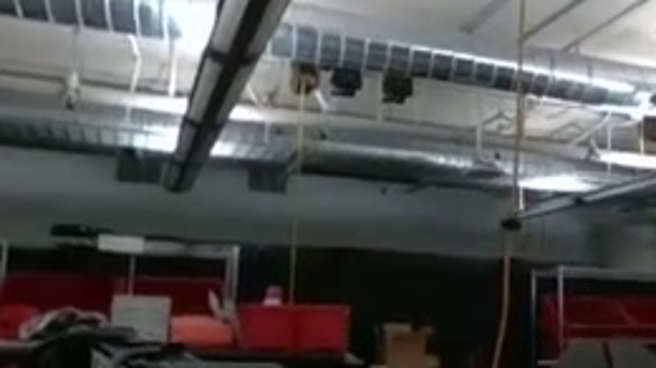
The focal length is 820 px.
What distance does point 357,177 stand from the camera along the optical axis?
543.0 centimetres

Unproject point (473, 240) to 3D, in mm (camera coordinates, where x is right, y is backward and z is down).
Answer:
(956, -5303, 373)

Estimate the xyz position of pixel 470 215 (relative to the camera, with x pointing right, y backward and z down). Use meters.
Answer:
(0.946, -5.350, 0.208)

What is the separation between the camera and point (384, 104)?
5.094 metres

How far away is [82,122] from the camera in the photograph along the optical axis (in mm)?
5139

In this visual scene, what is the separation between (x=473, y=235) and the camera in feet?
17.438

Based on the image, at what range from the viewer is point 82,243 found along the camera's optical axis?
488.9 cm

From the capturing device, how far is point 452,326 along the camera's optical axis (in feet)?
16.643

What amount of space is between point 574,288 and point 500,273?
0.486m

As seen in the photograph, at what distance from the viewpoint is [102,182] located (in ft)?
18.279

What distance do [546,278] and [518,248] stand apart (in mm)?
273

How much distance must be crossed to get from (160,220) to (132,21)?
190.5 cm

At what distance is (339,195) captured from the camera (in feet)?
17.745

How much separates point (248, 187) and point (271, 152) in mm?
328

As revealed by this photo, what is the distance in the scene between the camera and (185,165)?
5.139 metres

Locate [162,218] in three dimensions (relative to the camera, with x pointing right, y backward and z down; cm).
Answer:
(-99.1, -548.9, 22.6)

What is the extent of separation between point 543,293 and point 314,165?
168.8cm

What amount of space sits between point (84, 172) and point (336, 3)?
7.315 feet
